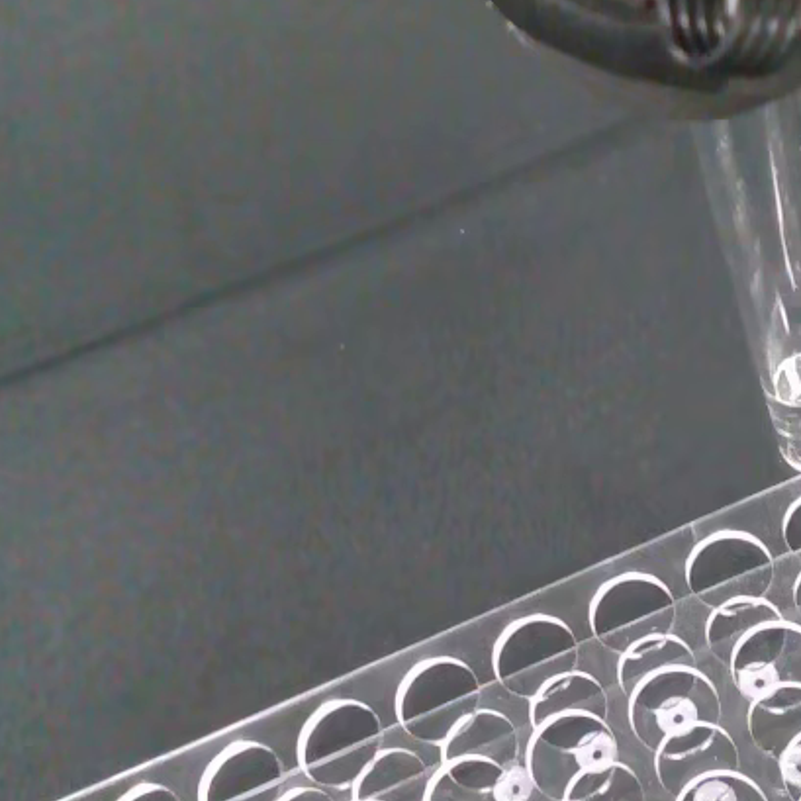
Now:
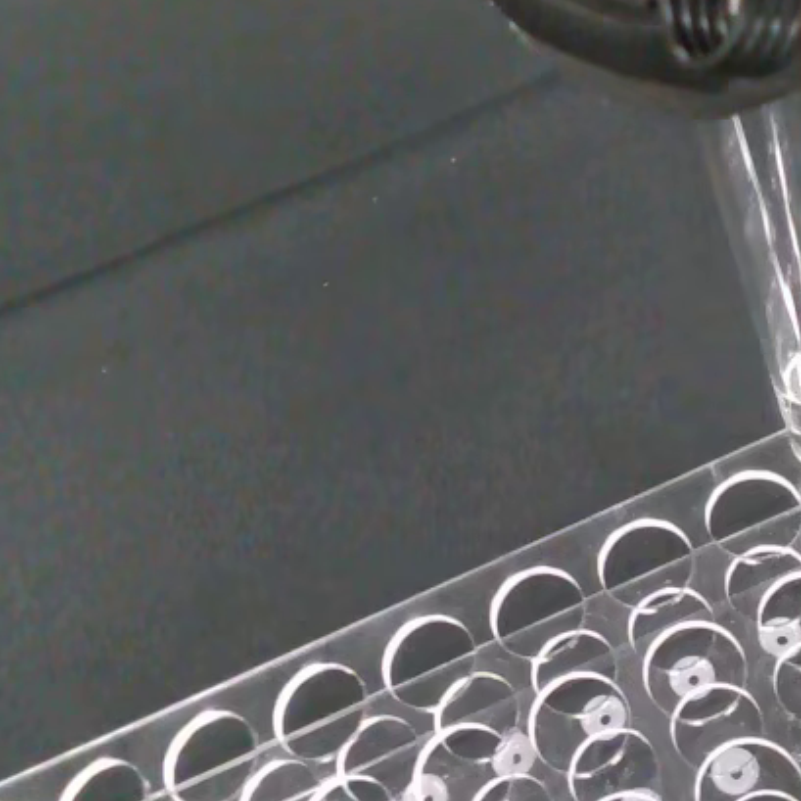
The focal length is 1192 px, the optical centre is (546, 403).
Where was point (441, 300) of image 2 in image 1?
[450, 362]
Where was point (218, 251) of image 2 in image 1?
[242, 312]
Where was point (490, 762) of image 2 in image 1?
[491, 792]
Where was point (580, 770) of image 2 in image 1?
[572, 798]
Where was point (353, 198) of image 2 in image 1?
[369, 265]
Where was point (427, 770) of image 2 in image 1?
[434, 799]
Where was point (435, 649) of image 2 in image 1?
[444, 686]
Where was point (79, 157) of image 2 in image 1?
[112, 221]
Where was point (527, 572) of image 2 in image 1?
[525, 620]
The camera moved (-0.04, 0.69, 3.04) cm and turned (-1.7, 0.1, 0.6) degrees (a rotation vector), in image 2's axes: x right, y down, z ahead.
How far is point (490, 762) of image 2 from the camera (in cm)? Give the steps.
Same point in image 1: (491, 792)
Lens distortion: small
Corrected for the turn = (491, 792) rotated by (1.7, -0.1, -0.6) degrees = (493, 754)
Parallax in y = 754 − 762 = -8 px, too small to triangulate
Estimated depth ≈ 28.6 cm
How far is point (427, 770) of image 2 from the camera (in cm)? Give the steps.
Same point in image 1: (434, 799)
Lens distortion: small
Corrected for the turn = (434, 799) rotated by (1.7, -0.1, -0.6) degrees = (437, 761)
Parallax in x = 437 − 427 = 10 px
Pixels from centre = 437 − 546 = -109 px
Depth = (focal length × move right − pixels from centre × move ahead) / parallax = (1192 × (-0.04) − (-109) × 3.04) / 10 = (-47.68 − (-331.36)) / 10 = 283.68 / 10 = 28.4 cm
